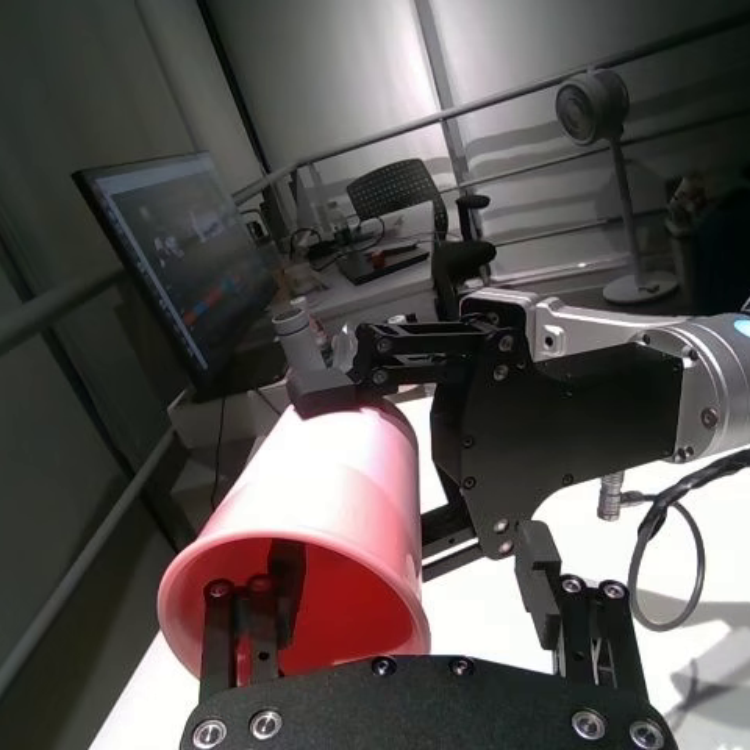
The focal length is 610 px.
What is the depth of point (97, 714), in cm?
112.7
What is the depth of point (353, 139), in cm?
329.9
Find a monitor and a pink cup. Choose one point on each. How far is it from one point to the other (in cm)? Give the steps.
Monitor: pixel (177, 233), depth ≈ 109.3 cm
Pink cup: pixel (330, 483), depth ≈ 15.0 cm
Offset across the image ≈ 44.7 cm
Depth offset = 109.3 - 15.0 = 94.3 cm
Straight-line distance = √(offset across the image² + depth offset²) = √(44.7² + 94.3²) = 104.4 cm
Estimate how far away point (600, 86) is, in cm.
239.3
